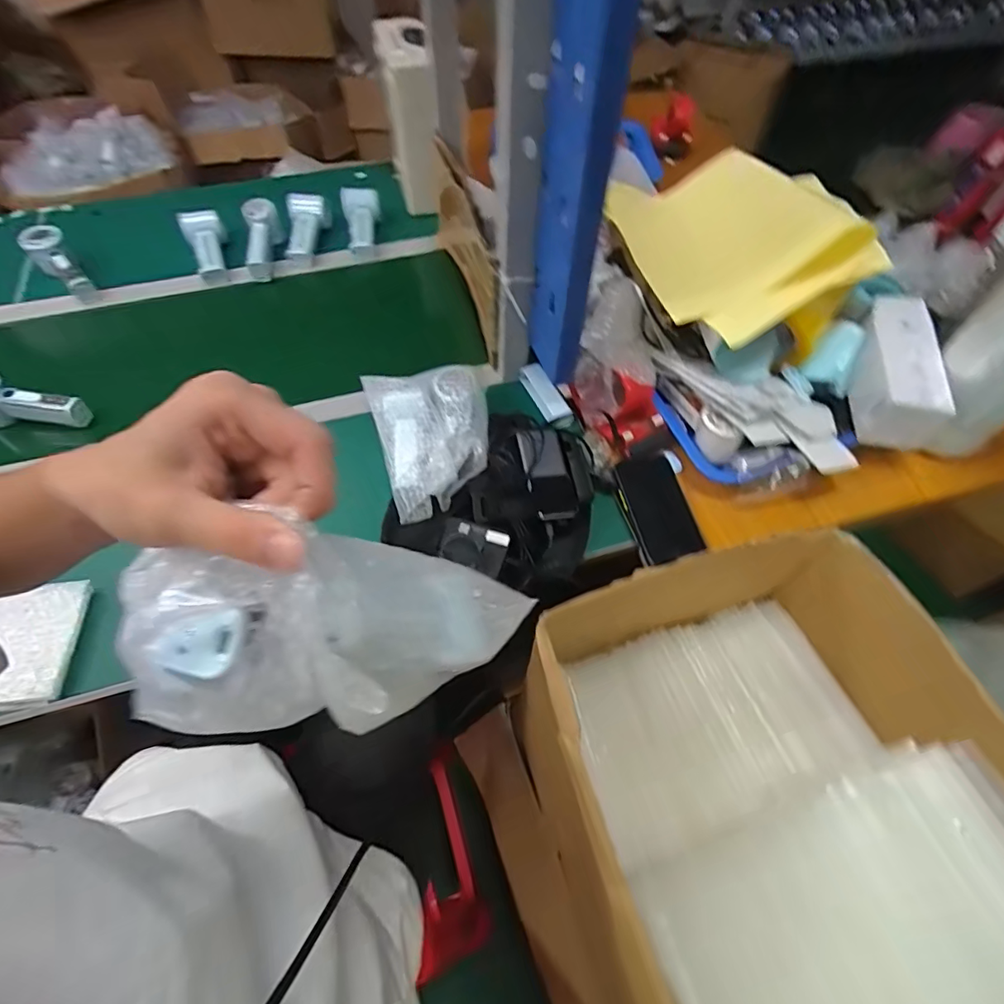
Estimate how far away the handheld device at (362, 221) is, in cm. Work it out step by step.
Endpoints: (358, 187), (369, 254)
True span ≈ 12.2 cm
Span in the image = sqrt((369 - 358)^2 + (254 - 187)^2) = 68 px
Focal length ≈ 530 px
Depth = focal length * true span / span in the image = 530 * 12.2 / 68 = 95.1 cm
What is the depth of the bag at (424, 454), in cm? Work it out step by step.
Endpoints: (379, 375), (418, 522)
True span ≈ 19.2 cm
Span in the image = sqrt((418 - 379)^2 + (522 - 375)^2) = 152 px
Depth = focal length * true span / span in the image = 530 * 19.2 / 152 = 66.9 cm
